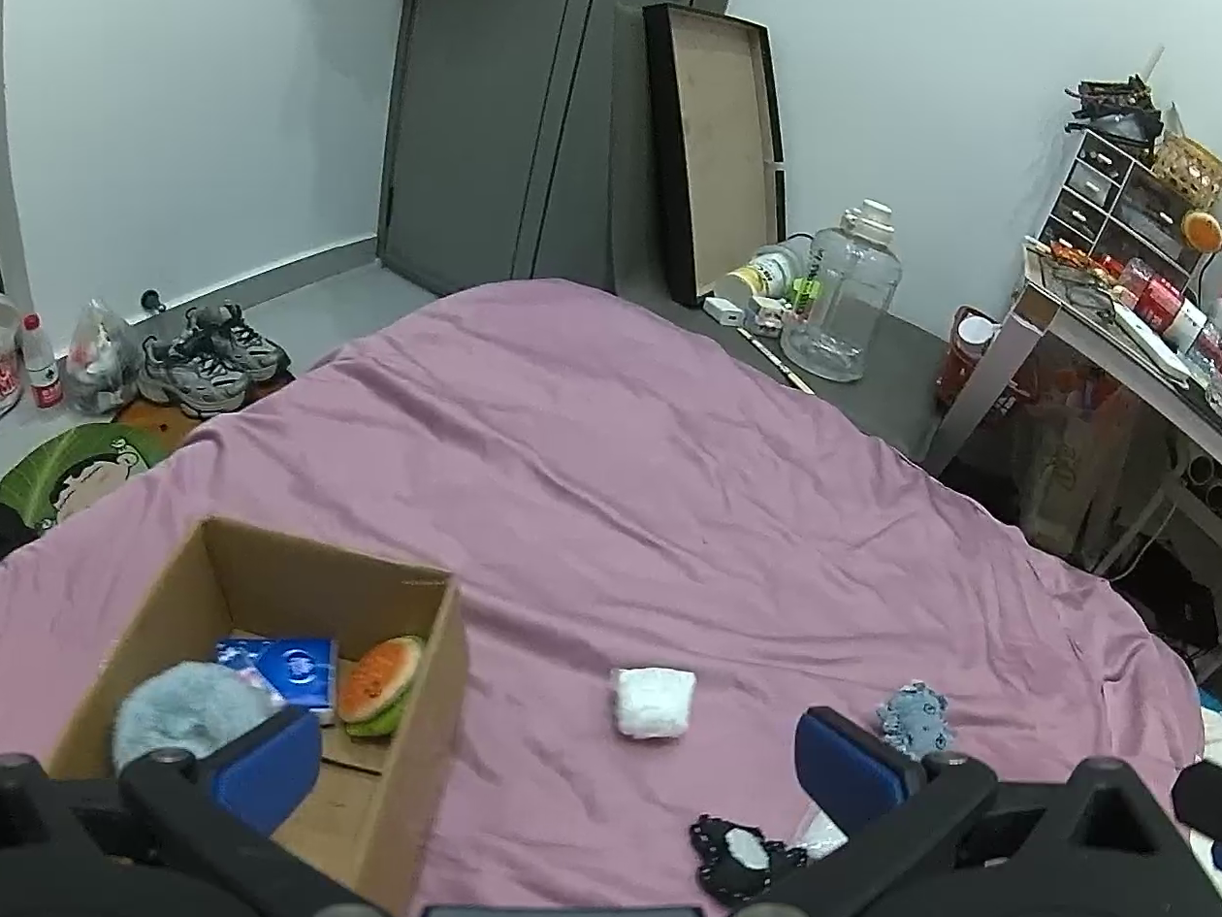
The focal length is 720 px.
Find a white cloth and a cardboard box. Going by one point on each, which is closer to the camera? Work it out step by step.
White cloth: at (652, 697), depth ≈ 39.7 cm
Cardboard box: at (338, 824), depth ≈ 34.4 cm
Compare the depths: 34.4 < 39.7
Answer: cardboard box
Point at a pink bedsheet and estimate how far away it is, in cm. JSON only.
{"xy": [625, 495], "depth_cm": 55.9}
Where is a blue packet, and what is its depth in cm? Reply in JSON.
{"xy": [296, 671], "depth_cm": 37.7}
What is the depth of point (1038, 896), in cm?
5.5
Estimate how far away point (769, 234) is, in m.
1.041
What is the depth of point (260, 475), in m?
0.501
